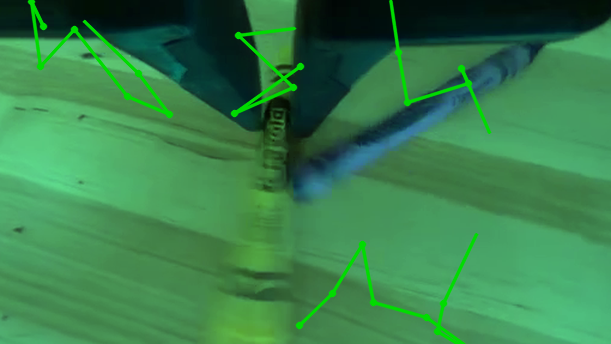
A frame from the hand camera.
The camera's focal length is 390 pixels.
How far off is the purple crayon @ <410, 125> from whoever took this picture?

0.113 metres

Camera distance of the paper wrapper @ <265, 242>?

0.097 metres

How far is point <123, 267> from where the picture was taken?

0.099 metres

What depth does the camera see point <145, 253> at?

0.100 metres

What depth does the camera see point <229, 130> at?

0.117 metres

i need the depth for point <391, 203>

0.103 metres

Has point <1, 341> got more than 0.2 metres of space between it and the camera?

No

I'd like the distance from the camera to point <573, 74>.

0.119 metres

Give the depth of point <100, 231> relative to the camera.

0.104 metres

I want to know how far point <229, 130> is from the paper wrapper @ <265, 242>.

0.038 metres

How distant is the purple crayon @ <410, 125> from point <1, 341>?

0.119 metres

